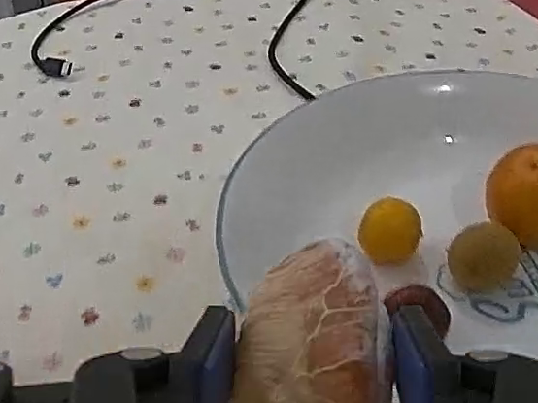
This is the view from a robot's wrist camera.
Q1. In the camera's frame, what displacement brings the small orange located at (x=532, y=184) to where the small yellow fruit located at (x=392, y=224) is? Give left/right, up/down and forward/back. Measure in mm.
A1. left: 55, down: 15, back: 1

Q2. Do you think the small yellow fruit located at (x=392, y=224) is narrow enough for the gripper fingers if they open to 10 millimeters? Reply YES or NO.
A2. NO

